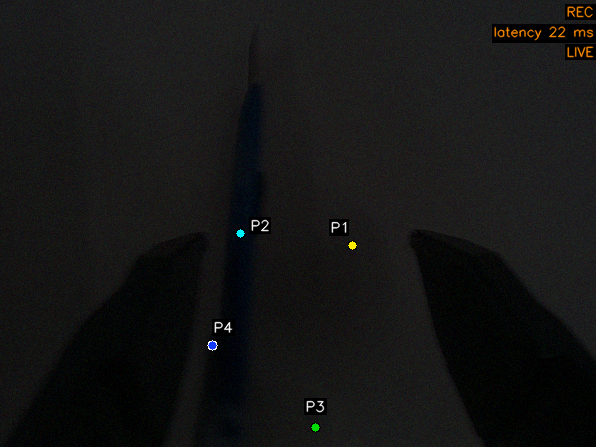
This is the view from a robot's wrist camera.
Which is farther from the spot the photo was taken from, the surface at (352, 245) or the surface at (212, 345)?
the surface at (352, 245)
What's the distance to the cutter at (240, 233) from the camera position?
about 9.9 cm
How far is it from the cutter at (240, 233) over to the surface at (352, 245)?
about 4.0 cm
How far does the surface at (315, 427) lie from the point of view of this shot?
about 9.9 cm
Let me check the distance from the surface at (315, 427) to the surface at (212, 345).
about 3.6 cm
